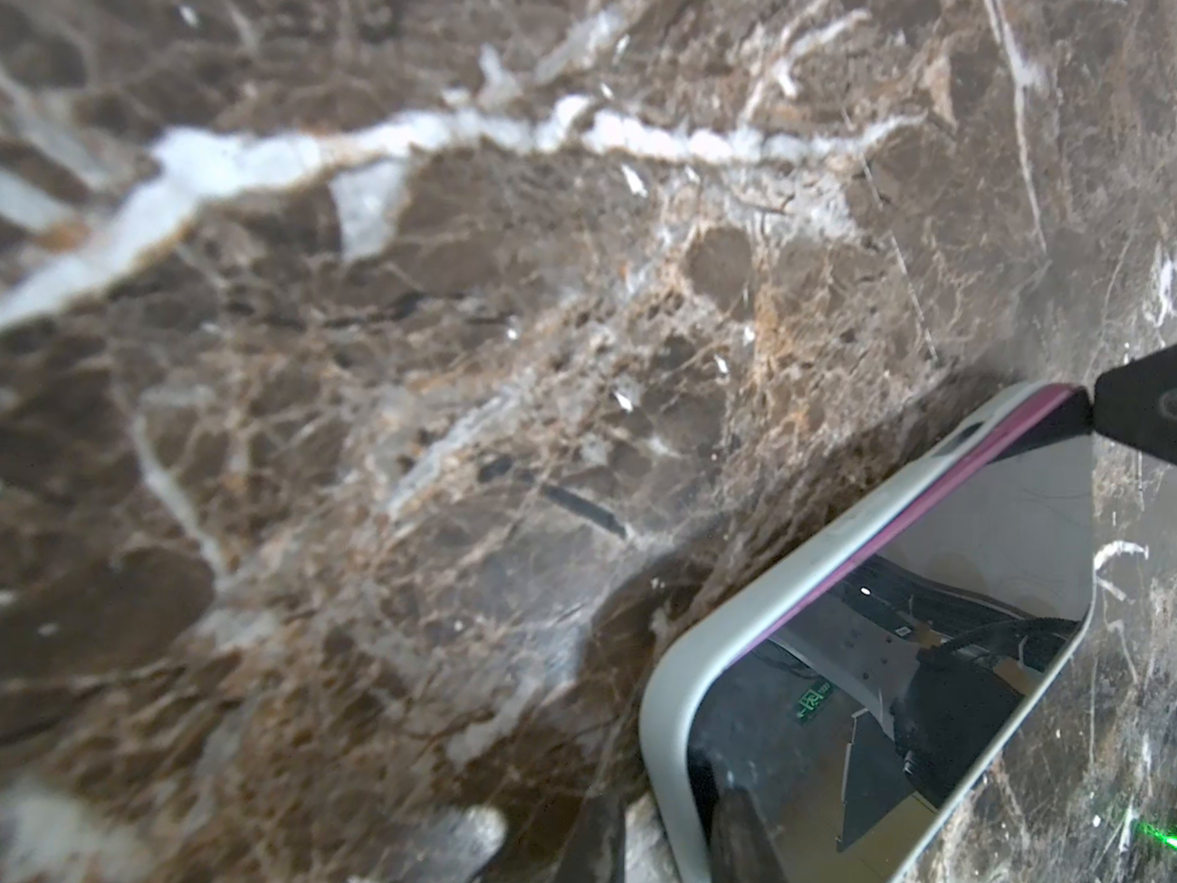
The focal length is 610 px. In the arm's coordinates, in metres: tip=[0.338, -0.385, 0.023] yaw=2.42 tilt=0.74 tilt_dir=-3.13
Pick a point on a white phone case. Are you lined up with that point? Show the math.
White phone case: pixel (666, 715)
Spot straight below the gripper: (660, 829)
Error right in the image ≈ 0.000 m
Error up in the image ≈ 0.017 m
Image right, in the arm's axes = (cos(yaw), sin(yaw)) = (cos(2.42), sin(2.42)) = (-0.751, 0.661)
Image up, in the arm's axes = (-sin(yaw), cos(yaw)) = (-0.661, -0.751)
Move = error right * image right + error up * image up = 0.000 * (-0.751, 0.661) + 0.017 * (-0.661, -0.751) = (-0.011, -0.013) m
Goal = tip + move = (0.338, -0.385) + (-0.011, -0.013) = (0.327, -0.398) m
Length of the move = sqrt((-0.011)^2 + (-0.013)^2) = 0.017 m
Lined up (within 0.02 m)? 0.017 < 0.02, so yes
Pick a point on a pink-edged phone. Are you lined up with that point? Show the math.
Pink-edged phone: pixel (913, 651)
Spot straight below the gripper: (660, 829)
Error right in the image ≈ 0.060 m
Error up in the image ≈ 0.018 m
Image right, in the arm's axes = (cos(yaw), sin(yaw)) = (cos(2.42), sin(2.42)) = (-0.751, 0.661)
Image up, in the arm's axes = (-sin(yaw), cos(yaw)) = (-0.661, -0.751)
Move = error right * image right + error up * image up = 0.060 * (-0.751, 0.661) + 0.018 * (-0.661, -0.751) = (-0.057, 0.026) m
Goal = tip + move = (0.338, -0.385) + (-0.057, 0.026) = (0.281, -0.359) m
Length of the move = sqrt((-0.057)^2 + 0.026^2) = 0.063 m
Lined up (within 0.02 m)? 0.063 >= 0.02, so no
